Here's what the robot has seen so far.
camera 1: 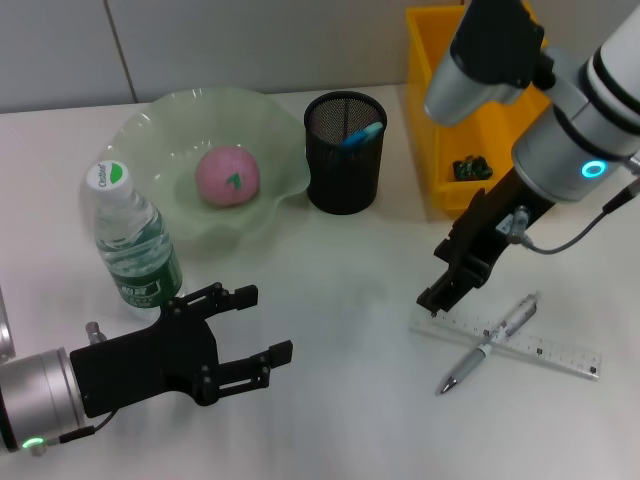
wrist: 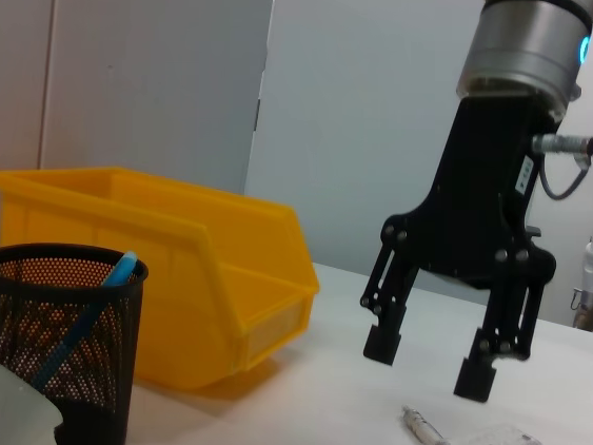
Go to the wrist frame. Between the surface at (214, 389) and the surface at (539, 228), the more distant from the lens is the surface at (539, 228).
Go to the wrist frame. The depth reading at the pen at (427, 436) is 0.419 m.
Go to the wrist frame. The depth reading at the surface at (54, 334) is 0.306 m.
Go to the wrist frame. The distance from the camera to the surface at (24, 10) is 0.492 m.
